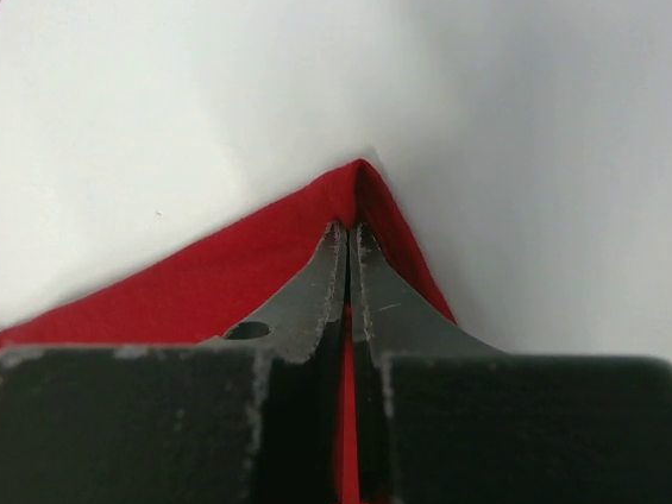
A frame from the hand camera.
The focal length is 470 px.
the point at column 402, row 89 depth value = 14.8 cm
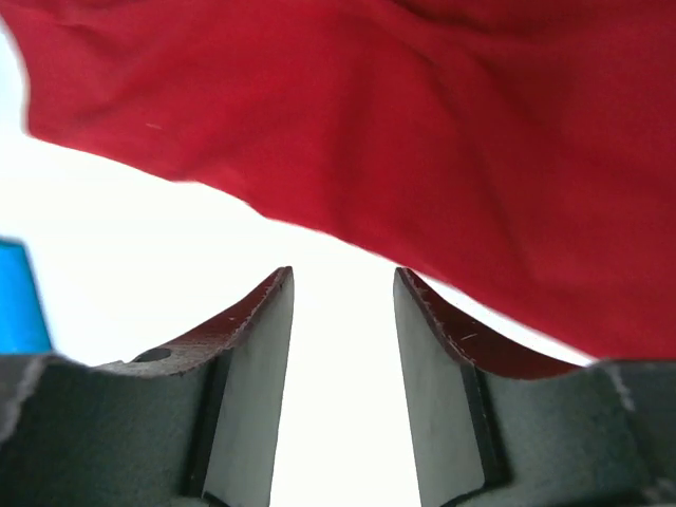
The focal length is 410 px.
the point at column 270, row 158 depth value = 25.3 cm
